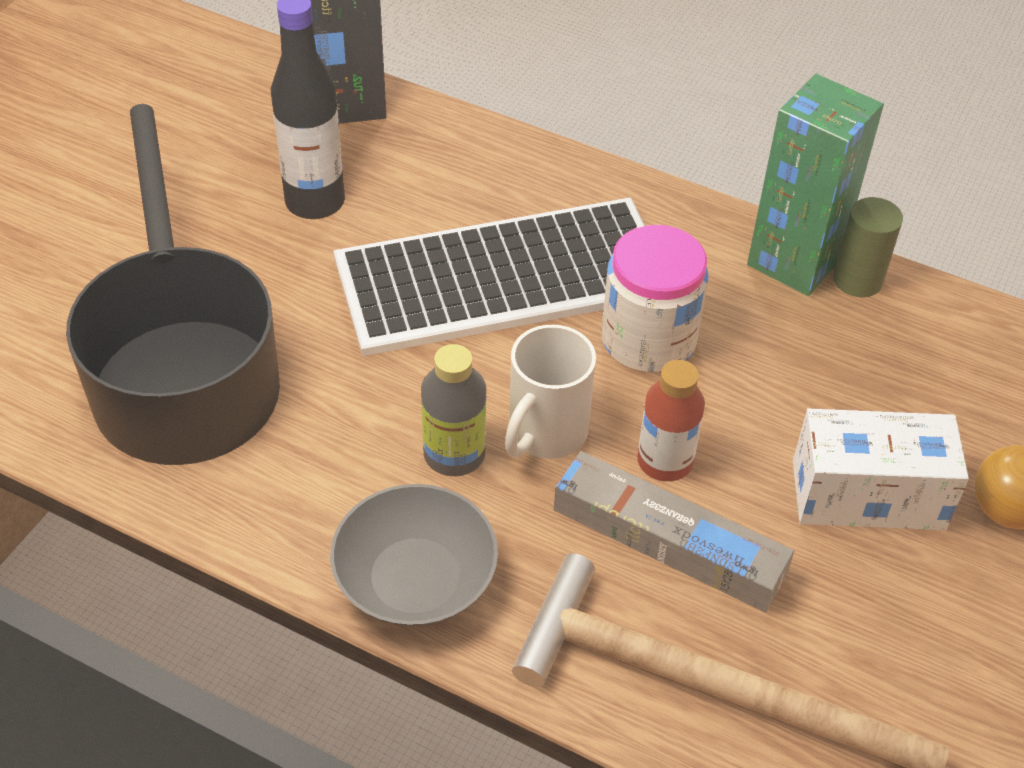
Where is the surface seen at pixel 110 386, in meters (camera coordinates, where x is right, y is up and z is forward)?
(-0.323, -0.002, 1.176)

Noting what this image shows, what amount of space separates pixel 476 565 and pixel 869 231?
0.481 m

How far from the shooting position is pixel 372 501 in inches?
46.56

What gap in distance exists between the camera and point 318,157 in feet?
4.545

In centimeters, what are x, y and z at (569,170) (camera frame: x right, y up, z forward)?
(5.9, 21.9, 149.9)

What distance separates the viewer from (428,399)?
1184 millimetres

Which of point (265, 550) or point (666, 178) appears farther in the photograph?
point (666, 178)

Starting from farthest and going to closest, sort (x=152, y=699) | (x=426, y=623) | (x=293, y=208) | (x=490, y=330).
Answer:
(x=293, y=208), (x=490, y=330), (x=426, y=623), (x=152, y=699)

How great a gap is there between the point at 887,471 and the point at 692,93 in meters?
1.731

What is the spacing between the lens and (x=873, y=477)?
3.831ft

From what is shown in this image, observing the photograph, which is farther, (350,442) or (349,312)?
(349,312)

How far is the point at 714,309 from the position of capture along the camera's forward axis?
1377 millimetres

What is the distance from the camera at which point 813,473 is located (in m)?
1.172

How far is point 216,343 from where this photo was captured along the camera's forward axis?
4.363 feet

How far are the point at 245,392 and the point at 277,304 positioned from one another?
0.171 metres

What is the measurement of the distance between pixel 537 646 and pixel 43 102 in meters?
0.840

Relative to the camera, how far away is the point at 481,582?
3.758ft
